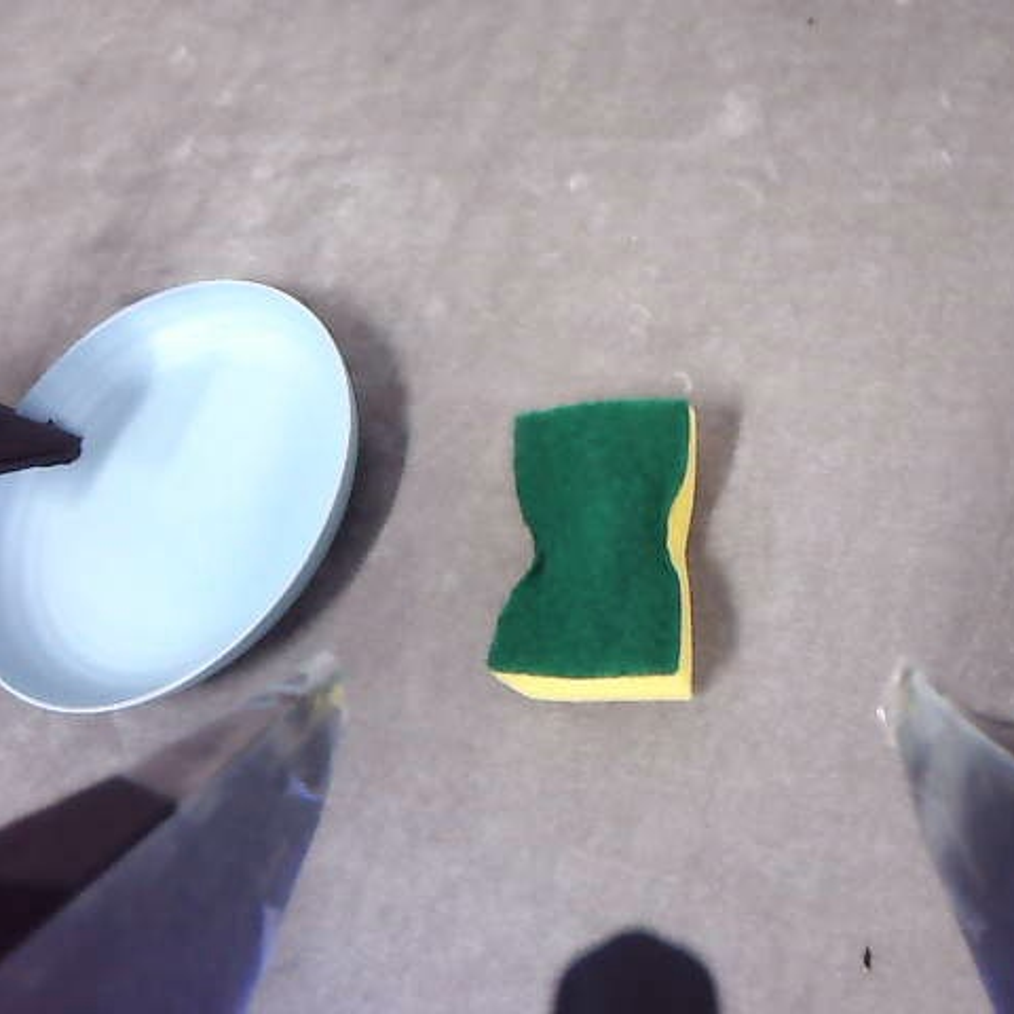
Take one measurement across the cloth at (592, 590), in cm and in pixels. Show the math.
Physical size ~ 10.3 cm
Edges: (590, 700), (596, 402)
Size in the image = sqrt((596 - 590)**2 + (700 - 402)**2) = 298 px
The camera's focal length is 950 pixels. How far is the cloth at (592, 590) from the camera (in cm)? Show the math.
Distance from the camera = focal length * physical size / size in the image = 950 * 10.3 / 298 = 32.8 cm
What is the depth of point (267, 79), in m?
0.535
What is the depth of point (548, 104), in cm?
45.7
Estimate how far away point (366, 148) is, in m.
0.486
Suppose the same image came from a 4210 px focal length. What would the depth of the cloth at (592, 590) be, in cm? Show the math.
Distance from the camera = focal length * physical size / size in the image = 4210 * 10.3 / 298 = 145.5 cm
